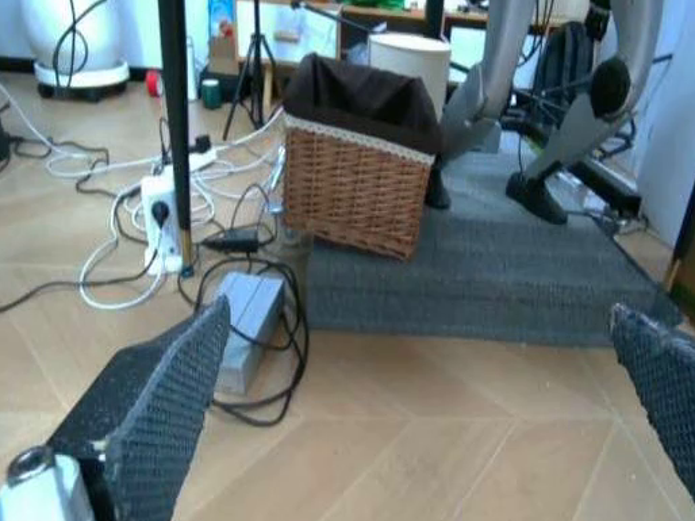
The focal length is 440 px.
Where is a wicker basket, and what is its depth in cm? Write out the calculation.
Position in the image: (356, 187)
Endpoints: (287, 172), (422, 207)
Apparent size = sqrt((422 - 287)^2 + (207 - 172)^2) = 139 px
Physical size: about 28.6 cm
Distance from the camera = focal length * physical size / apparent size = 440 * 28.6 / 139 = 90.5 cm
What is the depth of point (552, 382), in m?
0.91
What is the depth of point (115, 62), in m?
2.15
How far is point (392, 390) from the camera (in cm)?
85.9
